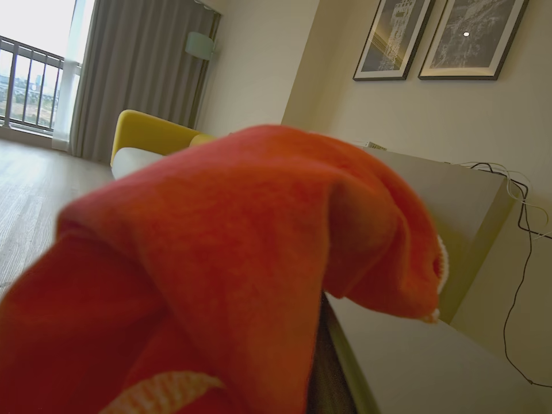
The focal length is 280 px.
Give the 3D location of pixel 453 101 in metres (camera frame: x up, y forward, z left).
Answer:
(0.510, 1.376, -0.861)

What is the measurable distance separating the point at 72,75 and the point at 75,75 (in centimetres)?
2.0

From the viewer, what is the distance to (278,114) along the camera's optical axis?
6.943ft

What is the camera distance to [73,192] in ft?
5.947

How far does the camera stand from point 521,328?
1.011 metres

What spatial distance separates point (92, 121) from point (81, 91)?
0.288 meters

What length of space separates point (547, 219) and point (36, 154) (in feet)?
10.926

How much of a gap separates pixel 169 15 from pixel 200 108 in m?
0.966

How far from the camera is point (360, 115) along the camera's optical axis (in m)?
1.811

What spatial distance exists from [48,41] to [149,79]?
0.928 metres

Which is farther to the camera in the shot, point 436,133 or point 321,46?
point 321,46

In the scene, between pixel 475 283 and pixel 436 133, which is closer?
pixel 475 283

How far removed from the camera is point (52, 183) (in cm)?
184.9

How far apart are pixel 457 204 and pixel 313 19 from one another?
1.624m

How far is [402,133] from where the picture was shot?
156.9 centimetres

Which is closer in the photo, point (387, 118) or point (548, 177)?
point (548, 177)

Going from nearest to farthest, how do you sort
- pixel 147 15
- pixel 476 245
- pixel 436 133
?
pixel 476 245, pixel 436 133, pixel 147 15

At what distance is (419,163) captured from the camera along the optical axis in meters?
1.159

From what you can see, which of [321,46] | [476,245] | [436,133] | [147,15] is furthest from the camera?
[147,15]

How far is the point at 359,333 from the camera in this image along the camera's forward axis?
0.601 m

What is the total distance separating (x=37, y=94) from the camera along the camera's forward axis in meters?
2.635

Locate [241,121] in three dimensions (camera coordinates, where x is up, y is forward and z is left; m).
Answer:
(0.750, 2.517, 0.305)

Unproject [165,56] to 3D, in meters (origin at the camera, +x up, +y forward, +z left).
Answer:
(1.612, 3.022, 1.185)
